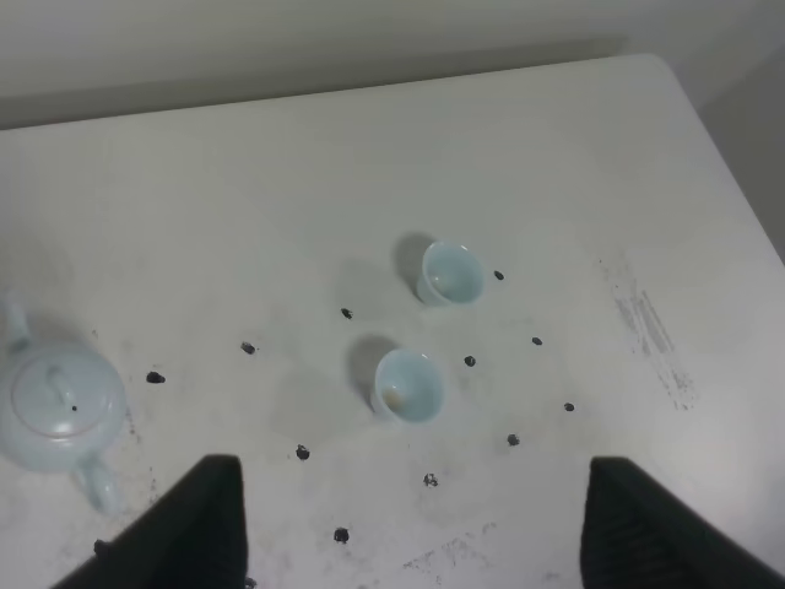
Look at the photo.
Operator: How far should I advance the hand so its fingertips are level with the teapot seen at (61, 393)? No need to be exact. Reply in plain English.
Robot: 0.25 m forward.
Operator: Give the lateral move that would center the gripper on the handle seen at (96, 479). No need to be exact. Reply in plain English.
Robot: 0.18 m to the left, roughly.
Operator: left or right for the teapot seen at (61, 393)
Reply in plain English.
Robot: Left for the teapot seen at (61, 393).
